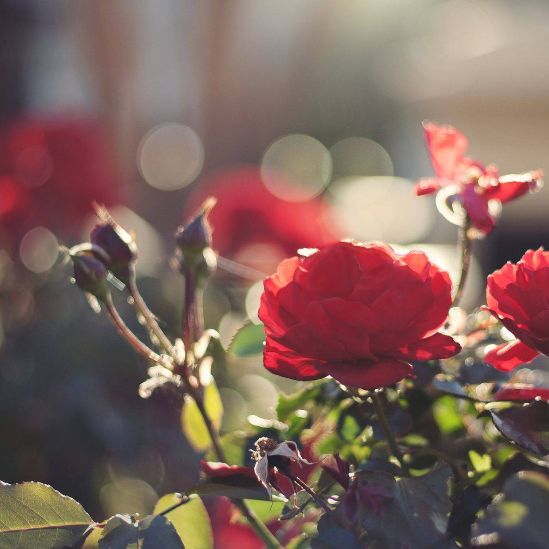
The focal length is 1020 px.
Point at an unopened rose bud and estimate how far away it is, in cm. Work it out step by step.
Location: (114, 245)
Endpoints: (96, 206), (128, 283)
Apparent span = sqrt((128 - 96)^2 + (283 - 206)^2) = 83 px
Real span: about 2.6 cm
Distance from the camera = focal length * real span / apparent span = 1020 * 2.6 / 83 = 32.0 cm
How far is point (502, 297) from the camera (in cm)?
26.7
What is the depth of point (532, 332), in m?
0.26
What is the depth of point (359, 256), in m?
0.28
